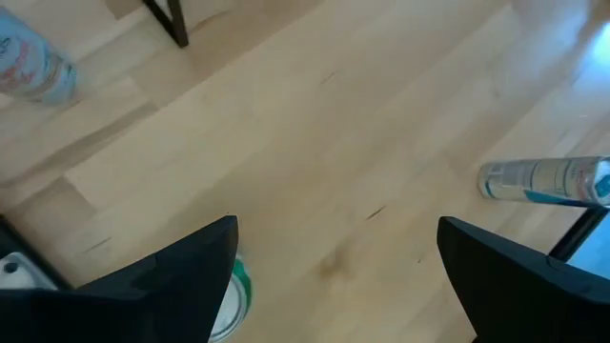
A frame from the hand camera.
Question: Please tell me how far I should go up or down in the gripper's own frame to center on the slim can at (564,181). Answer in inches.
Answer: 2.3 inches down

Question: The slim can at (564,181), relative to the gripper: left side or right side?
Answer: Right

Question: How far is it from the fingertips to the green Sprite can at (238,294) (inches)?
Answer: 5.7 inches

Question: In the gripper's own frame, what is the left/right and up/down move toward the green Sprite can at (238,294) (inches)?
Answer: 2.4 inches left, 4.0 inches down

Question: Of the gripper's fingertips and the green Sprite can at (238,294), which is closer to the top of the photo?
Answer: The gripper's fingertips

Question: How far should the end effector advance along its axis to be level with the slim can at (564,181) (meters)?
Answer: 0.197 meters

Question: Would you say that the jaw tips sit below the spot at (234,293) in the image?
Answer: No

